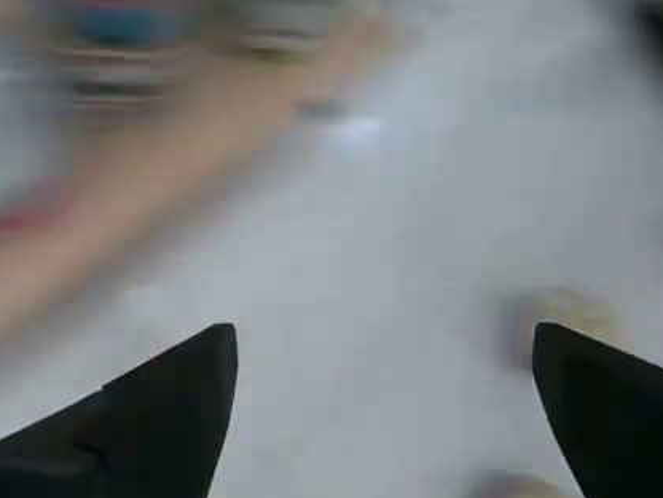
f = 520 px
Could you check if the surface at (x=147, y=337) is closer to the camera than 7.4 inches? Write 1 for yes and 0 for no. 0
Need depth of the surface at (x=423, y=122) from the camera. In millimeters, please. Depth: 523 millimeters.
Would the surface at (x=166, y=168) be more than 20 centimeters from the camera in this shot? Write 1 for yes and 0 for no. 1
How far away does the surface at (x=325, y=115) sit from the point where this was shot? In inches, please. 19.2 inches from the camera.
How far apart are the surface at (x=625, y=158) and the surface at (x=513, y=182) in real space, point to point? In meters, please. It's about 0.169 meters.
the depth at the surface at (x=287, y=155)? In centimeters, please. Roughly 46.9 centimeters from the viewpoint.
